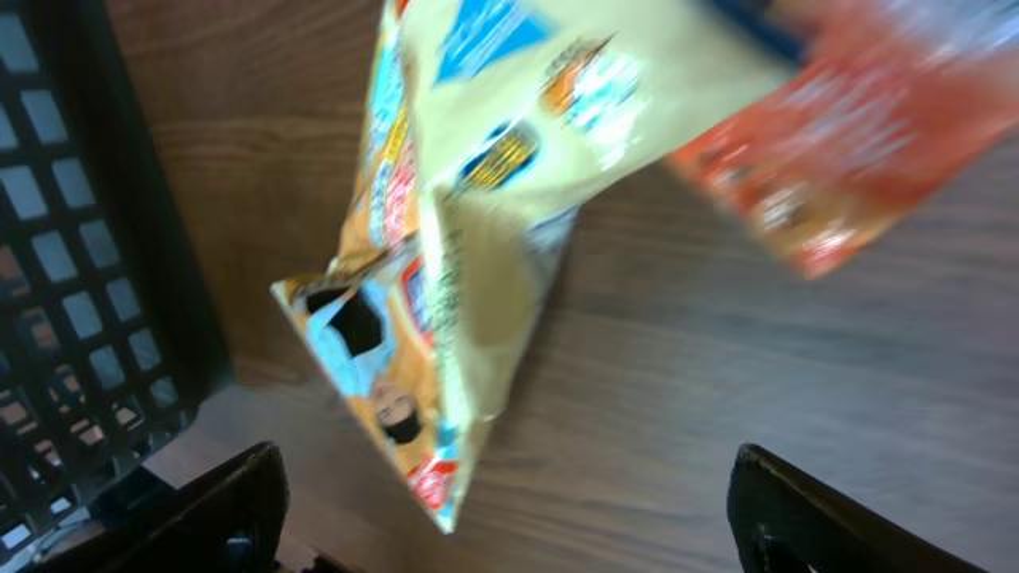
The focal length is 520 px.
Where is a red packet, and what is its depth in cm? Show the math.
Position in the image: (830, 158)
Opposite edges: (812, 53), (937, 189)
Span in the image = sqrt((937 - 812)^2 + (189 - 53)^2) = 185 px
True span ≈ 3.8 cm
Depth = focal length * true span / span in the image = 520 * 3.8 / 185 = 10.7 cm
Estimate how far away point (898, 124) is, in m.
0.103
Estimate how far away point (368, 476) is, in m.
0.334
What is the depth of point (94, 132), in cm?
29.9
